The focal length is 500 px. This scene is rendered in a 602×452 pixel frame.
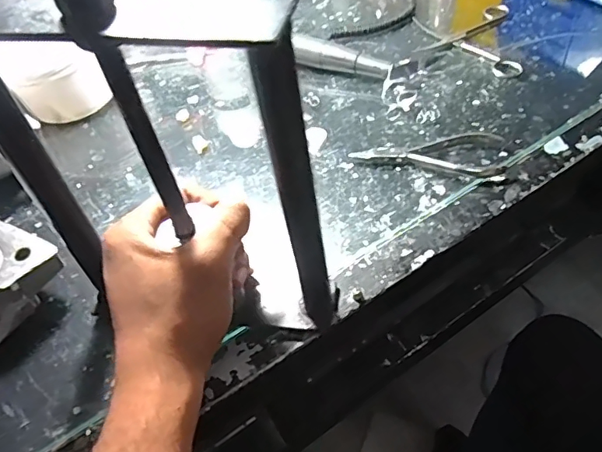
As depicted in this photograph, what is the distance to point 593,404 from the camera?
1.904 ft

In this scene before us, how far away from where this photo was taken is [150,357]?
0.26m

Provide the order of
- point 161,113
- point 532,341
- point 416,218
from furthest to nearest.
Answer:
point 532,341
point 161,113
point 416,218

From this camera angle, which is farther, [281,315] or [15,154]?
[281,315]

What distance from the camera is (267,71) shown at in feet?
0.66

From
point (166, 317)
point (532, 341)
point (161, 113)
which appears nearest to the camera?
point (166, 317)

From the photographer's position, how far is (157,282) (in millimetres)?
266

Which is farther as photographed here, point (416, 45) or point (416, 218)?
point (416, 45)

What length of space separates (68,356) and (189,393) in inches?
4.52

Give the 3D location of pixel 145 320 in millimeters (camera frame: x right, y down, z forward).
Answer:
(-78, 49, 264)

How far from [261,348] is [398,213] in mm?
143

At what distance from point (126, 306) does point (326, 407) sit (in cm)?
35.4

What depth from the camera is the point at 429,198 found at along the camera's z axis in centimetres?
37.9

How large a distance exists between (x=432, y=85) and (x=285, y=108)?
11.92 inches

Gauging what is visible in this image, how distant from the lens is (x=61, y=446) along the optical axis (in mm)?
298

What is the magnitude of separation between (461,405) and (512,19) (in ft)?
2.60

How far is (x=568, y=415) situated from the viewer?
1.978 feet

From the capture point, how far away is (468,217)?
362 mm

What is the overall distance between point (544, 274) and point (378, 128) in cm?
96.5

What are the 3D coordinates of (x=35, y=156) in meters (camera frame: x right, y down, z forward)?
(-0.134, -0.035, 0.274)

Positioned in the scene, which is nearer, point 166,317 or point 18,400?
point 166,317

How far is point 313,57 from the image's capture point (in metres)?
0.50

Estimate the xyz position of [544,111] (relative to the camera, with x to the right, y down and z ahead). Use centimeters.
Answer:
(21.7, -10.2, 42.7)
